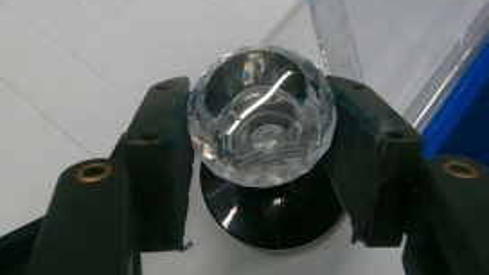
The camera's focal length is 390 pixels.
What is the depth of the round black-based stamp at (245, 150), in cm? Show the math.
True span ≈ 3.1 cm
Edge pixels: (198, 155), (327, 144)
Span in pixels = √((327 - 198)² + (155 - 144)²) = 129 px
Depth = focal length · true span / span in pixels = 390 · 3.1 / 129 = 9.4 cm
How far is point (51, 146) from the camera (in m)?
0.170
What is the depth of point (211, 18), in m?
0.186
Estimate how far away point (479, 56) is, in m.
0.144
